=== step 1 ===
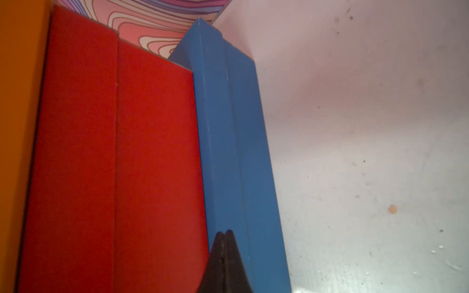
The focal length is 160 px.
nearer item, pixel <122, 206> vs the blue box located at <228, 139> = pixel <122, 206>
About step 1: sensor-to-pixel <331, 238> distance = 186 mm
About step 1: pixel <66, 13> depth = 118 mm
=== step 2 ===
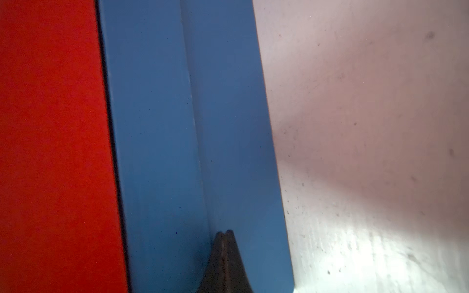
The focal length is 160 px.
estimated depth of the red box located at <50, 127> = 61 mm
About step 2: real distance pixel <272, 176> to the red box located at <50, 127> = 130 mm
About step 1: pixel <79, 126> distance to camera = 109 mm
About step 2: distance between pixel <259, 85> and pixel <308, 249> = 128 mm
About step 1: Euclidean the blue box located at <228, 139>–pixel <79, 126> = 127 mm
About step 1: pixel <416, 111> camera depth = 149 mm
